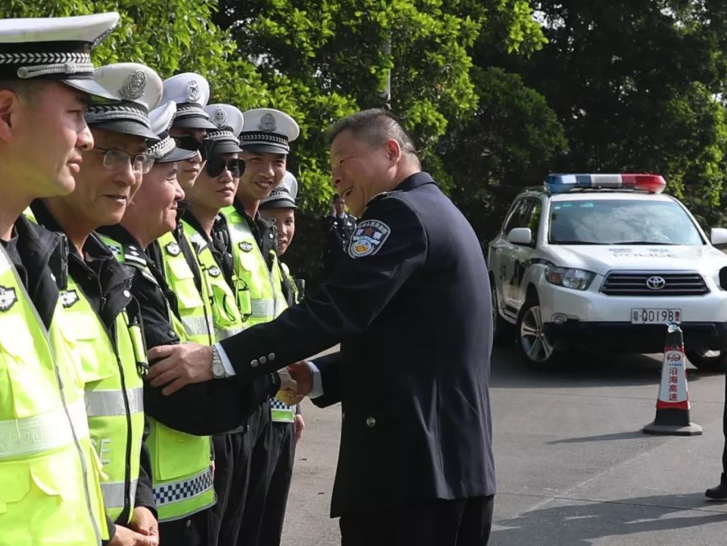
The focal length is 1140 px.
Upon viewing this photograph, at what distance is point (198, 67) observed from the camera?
8860 mm

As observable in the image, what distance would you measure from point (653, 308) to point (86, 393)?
9.46 meters

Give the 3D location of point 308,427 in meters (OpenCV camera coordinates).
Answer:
(-0.45, 1.25, 9.29)

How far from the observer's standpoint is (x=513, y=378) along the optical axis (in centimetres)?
1180

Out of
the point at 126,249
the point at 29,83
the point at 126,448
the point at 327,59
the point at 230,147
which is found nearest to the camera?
the point at 29,83

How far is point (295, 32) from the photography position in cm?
1355

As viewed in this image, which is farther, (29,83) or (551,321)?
(551,321)

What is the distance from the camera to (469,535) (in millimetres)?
3740

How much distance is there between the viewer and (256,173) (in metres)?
5.47

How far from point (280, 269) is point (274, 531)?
1.31 metres

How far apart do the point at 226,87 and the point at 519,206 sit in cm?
587

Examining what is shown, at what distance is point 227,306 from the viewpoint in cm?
444

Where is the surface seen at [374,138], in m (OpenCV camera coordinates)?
(0.04, -0.46, 3.89)

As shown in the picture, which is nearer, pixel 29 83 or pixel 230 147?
pixel 29 83

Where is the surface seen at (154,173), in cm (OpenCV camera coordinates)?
(-66, -31, 359)

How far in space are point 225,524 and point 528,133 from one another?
19.1 m

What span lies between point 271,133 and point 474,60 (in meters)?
19.4

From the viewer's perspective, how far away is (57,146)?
87.4 inches

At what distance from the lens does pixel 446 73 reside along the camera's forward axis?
1630 centimetres

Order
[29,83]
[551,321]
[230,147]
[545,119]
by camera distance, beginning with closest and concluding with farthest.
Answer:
1. [29,83]
2. [230,147]
3. [551,321]
4. [545,119]

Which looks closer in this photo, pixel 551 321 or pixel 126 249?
pixel 126 249

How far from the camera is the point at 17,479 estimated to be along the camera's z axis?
6.37ft

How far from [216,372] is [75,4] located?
398 centimetres
